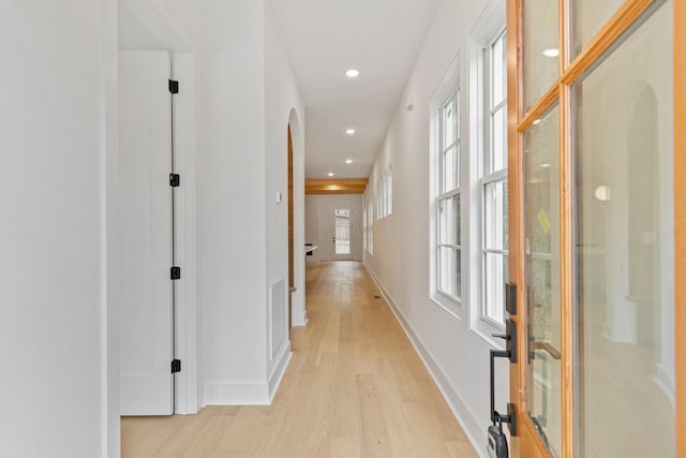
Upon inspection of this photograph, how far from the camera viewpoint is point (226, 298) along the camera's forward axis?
8.54ft

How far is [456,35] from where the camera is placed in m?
2.45

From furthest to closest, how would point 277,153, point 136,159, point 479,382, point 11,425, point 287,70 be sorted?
point 287,70
point 277,153
point 136,159
point 479,382
point 11,425

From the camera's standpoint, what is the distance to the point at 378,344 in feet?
13.0

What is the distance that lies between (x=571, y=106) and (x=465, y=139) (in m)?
1.68

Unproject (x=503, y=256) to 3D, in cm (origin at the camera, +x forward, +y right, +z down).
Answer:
(208, 86, 15)

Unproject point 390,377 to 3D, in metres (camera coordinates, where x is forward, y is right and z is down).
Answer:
(3.05, 0.37, 1.16)

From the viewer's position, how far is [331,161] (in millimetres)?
9445

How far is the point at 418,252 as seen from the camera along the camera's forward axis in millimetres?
3809

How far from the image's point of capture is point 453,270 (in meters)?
2.98

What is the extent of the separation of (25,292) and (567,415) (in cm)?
130

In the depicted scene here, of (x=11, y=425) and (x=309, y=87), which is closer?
(x=11, y=425)

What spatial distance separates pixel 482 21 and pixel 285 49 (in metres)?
2.02

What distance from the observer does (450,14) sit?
2.55 m

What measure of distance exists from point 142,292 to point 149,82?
4.24ft

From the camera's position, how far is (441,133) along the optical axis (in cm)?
325

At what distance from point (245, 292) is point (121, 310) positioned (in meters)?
0.75

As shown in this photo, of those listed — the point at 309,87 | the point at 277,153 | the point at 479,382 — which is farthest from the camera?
the point at 309,87

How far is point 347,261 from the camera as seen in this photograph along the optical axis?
15.2 metres

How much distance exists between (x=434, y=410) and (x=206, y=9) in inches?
118

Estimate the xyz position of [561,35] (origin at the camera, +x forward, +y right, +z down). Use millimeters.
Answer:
(714, 400, -354)

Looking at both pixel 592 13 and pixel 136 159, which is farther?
pixel 136 159

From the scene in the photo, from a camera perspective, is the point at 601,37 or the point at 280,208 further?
the point at 280,208
